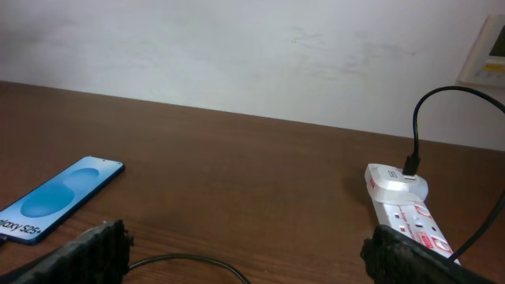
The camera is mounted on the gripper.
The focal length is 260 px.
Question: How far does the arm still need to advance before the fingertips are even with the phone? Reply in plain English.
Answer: About 16.4 cm.

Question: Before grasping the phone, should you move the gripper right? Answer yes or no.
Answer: No

